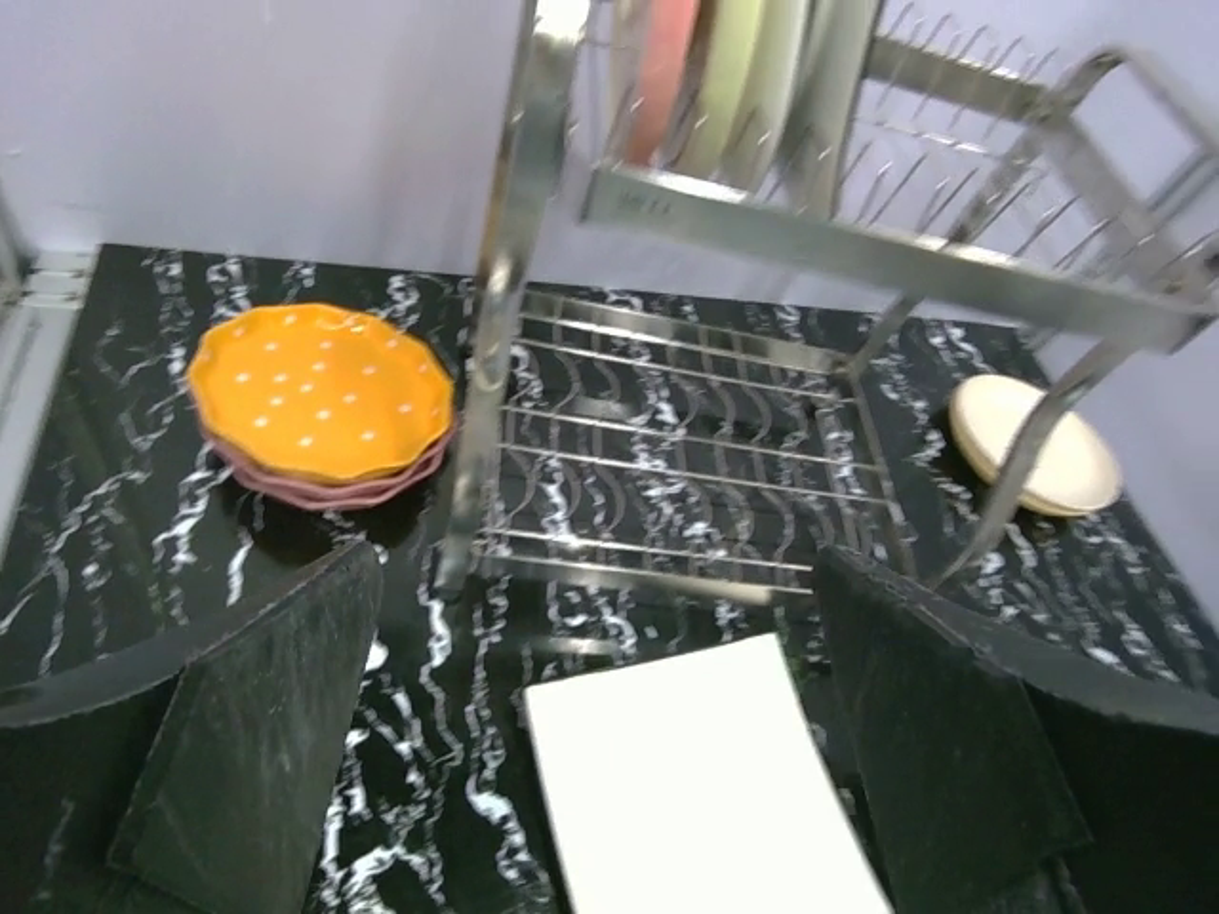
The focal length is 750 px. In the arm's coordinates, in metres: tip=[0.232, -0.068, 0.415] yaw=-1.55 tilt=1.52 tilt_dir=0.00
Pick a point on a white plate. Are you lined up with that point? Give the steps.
White plate: at (692, 798)
Going straight down, the gripper lands at: (430, 871)
Error right in the image: about 0.169 m
Error up in the image: about 0.048 m
Image right, in the arm's axes = (cos(yaw), sin(yaw)) = (cos(-1.55), sin(-1.55)) = (0.021, -1.000)
Image up, in the arm's axes = (-sin(yaw), cos(yaw)) = (1.000, 0.021)
Move = error right * image right + error up * image up = 0.169 * (0.021, -1.000) + 0.048 * (1.000, 0.021) = (0.052, -0.168) m
New position = tip + move = (0.232, -0.068) + (0.052, -0.168) = (0.284, -0.236) m
Length of the move = sqrt(0.052^2 + (-0.168)^2) = 0.176 m
Lined up (within 0.02 m)? 0.176 >= 0.02, so no
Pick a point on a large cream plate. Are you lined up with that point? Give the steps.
Large cream plate: at (726, 96)
Going straight down, the gripper lands at: (430, 871)
Error right in the image: about 0.052 m
Error up in the image: about 0.232 m
Image right, in the arm's axes = (cos(yaw), sin(yaw)) = (cos(-1.55), sin(-1.55)) = (0.021, -1.000)
Image up, in the arm's axes = (-sin(yaw), cos(yaw)) = (1.000, 0.021)
Move = error right * image right + error up * image up = 0.052 * (0.021, -1.000) + 0.232 * (1.000, 0.021) = (0.233, -0.047) m
New position = tip + move = (0.232, -0.068) + (0.233, -0.047) = (0.465, -0.115) m
Length of the move = sqrt(0.233^2 + (-0.047)^2) = 0.238 m
Lined up (within 0.02 m)? 0.238 >= 0.02, so no
